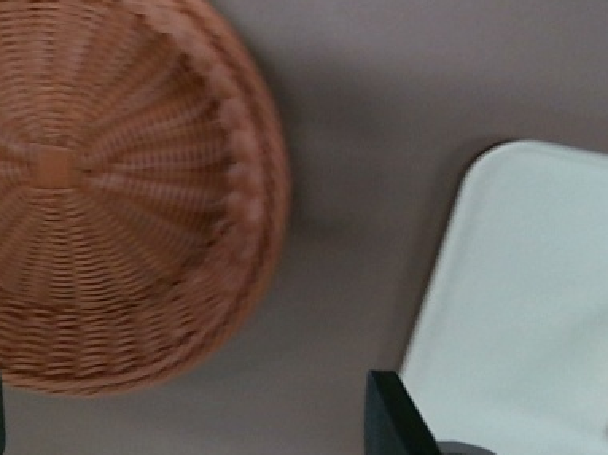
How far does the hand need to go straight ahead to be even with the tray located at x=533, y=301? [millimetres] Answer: 229
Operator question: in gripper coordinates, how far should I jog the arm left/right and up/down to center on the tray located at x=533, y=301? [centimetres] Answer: right 20.9 and down 6.5
